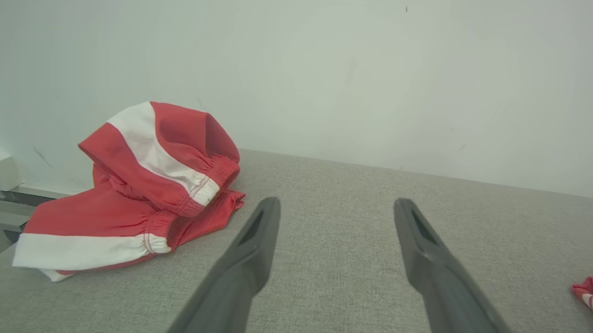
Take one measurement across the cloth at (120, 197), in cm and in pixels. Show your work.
Physical span ≈ 10.9 cm
Endpoints: (91, 134), (148, 258)
Span in the image = √((148 − 91)² + (258 − 134)²) = 136 px
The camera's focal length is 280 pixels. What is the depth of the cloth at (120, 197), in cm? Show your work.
Depth = focal length × physical span / span in the image = 280 × 10.9 / 136 = 22.4 cm
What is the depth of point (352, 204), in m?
0.344
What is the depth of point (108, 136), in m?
0.223
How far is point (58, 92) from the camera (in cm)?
62.9
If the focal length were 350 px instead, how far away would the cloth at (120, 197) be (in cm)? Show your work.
Depth = focal length × physical span / span in the image = 350 × 10.9 / 136 = 28.1 cm
